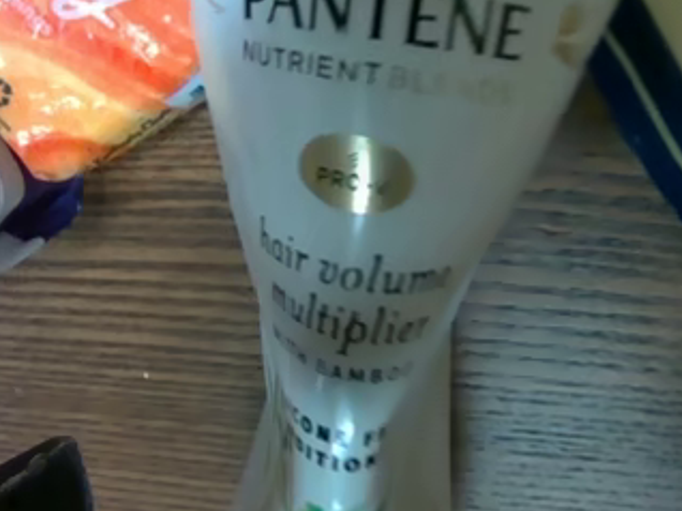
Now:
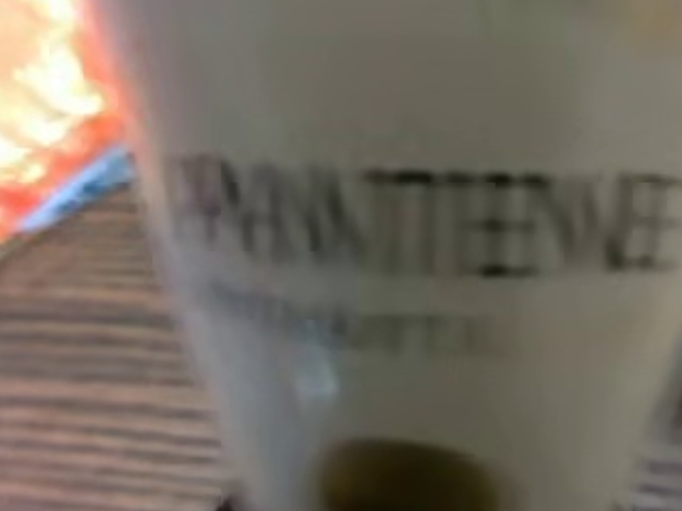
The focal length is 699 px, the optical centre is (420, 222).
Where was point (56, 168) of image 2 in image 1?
[195, 59]
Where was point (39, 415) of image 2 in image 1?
[165, 276]
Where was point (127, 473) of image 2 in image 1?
[231, 321]
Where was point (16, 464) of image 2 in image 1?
[146, 318]
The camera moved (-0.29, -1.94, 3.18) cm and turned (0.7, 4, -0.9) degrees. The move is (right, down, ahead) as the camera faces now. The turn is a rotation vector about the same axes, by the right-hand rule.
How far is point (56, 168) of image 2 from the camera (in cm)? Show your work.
Same point in image 1: (195, 59)
Lens distortion: small
Without the rotation = (195, 59) rotated by (-0.7, -4, 0.9) degrees = (143, 60)
Shift in y = 60 - 168 = -108 px
Pixels from centre = 60 - 222 = -162 px
Depth = (focal length * move down - pixels from centre * move ahead) / shift = (699 * (-1.94) - (-162) * 3.18) / (-108) = (-1356.06 - (-515.16)) / (-108) = -840.9 / (-108) = 7.8 cm
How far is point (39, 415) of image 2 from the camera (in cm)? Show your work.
Same point in image 1: (165, 276)
Lens distortion: small
Without the rotation = (165, 276) rotated by (-0.7, -4, 0.9) degrees = (107, 282)
Shift in y = 282 - 415 = -133 px
Pixels from centre = 282 - 222 = 60 px
Depth = (focal length * move down - pixels from centre * move ahead) / shift = (699 * (-1.94) - 60 * 3.18) / (-133) = (-1356.06 - 190.8) / (-133) = -1546.86 / (-133) = 11.6 cm
